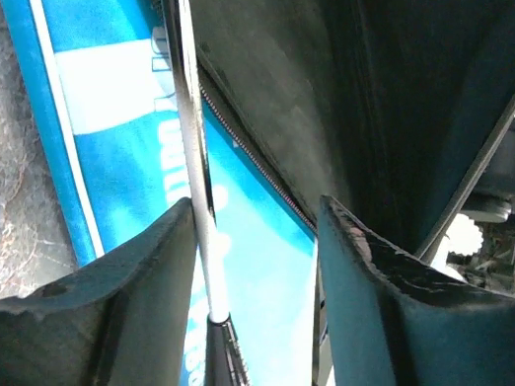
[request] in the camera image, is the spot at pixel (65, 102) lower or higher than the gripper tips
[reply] higher
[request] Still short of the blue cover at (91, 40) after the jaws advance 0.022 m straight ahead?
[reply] yes
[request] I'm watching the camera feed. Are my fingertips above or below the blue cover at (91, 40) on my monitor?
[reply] below
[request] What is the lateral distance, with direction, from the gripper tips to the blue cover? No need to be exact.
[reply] 0.06 m to the left
